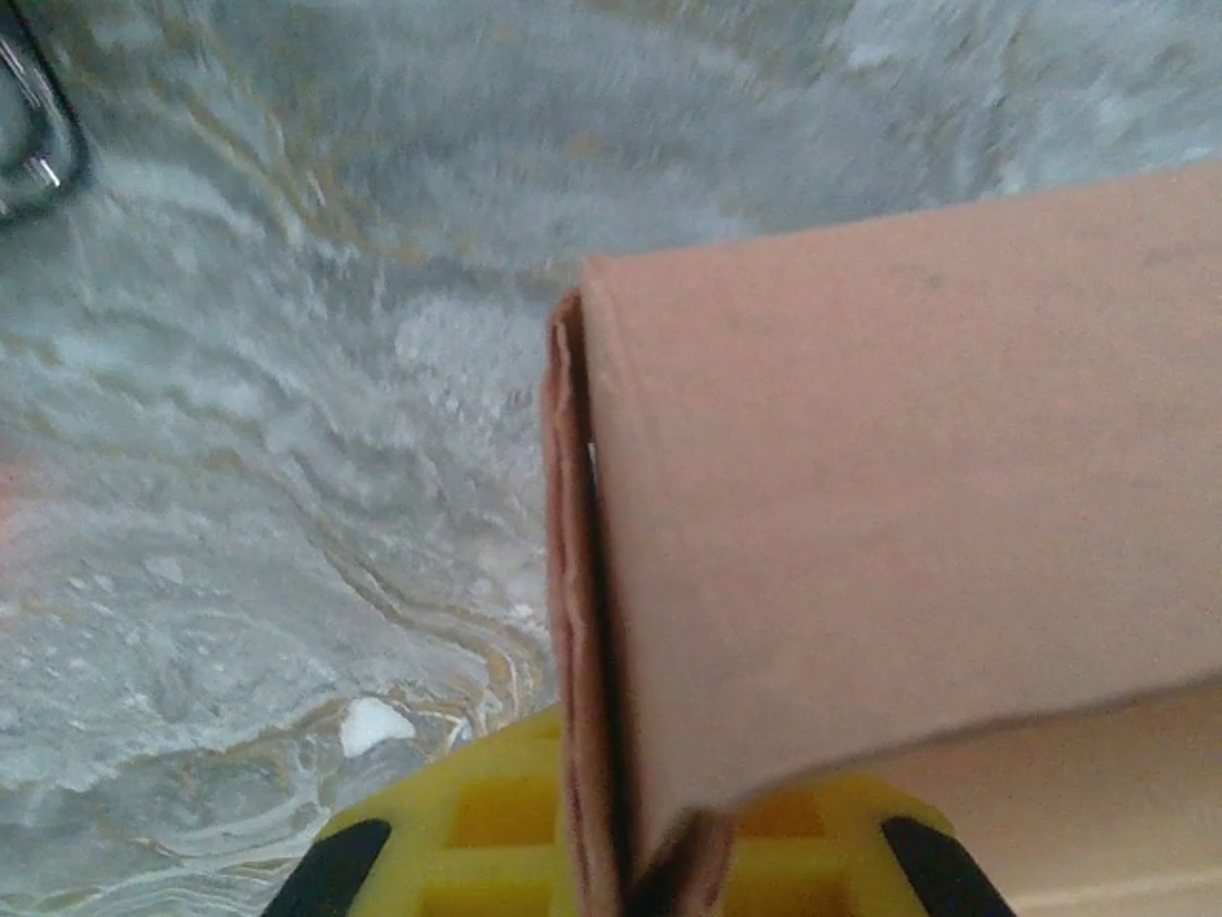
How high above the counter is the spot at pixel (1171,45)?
Roughly 0.000 m.

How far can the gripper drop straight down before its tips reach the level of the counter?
Roughly 0.148 m.

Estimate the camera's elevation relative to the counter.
Roughly 0.233 m.

